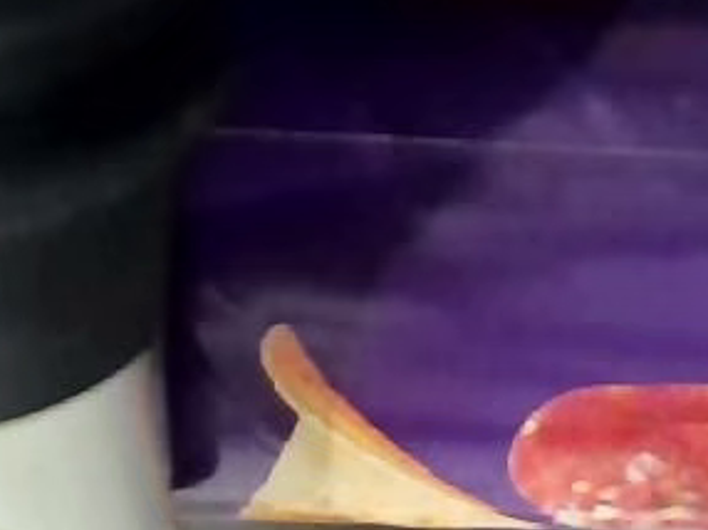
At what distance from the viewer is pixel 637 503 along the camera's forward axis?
9.0 cm

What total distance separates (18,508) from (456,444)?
0.149 ft

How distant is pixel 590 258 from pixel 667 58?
0.077 ft

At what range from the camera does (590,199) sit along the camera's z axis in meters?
0.076

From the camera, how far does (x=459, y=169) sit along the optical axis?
74 millimetres

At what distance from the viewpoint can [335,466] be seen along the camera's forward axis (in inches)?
3.36

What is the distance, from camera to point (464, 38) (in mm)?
80

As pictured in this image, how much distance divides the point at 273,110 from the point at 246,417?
0.109 feet

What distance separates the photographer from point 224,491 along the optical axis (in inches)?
3.38

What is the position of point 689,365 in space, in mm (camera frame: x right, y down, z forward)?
(34, 10, 82)

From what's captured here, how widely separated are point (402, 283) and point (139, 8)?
3.8cm

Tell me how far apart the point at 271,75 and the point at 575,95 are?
0.031 metres

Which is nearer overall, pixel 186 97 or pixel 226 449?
pixel 186 97

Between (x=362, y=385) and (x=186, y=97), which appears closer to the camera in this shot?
(x=186, y=97)

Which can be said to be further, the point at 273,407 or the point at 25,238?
the point at 273,407

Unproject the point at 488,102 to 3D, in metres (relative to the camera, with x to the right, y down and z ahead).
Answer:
(0.013, -0.016, 0.076)

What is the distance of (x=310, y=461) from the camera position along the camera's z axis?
3.34 inches

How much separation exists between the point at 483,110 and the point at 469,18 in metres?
0.013

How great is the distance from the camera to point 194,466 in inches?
3.30

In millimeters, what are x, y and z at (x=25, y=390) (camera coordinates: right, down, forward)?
(-27, 10, 59)

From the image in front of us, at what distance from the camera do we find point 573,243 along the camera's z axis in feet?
0.252
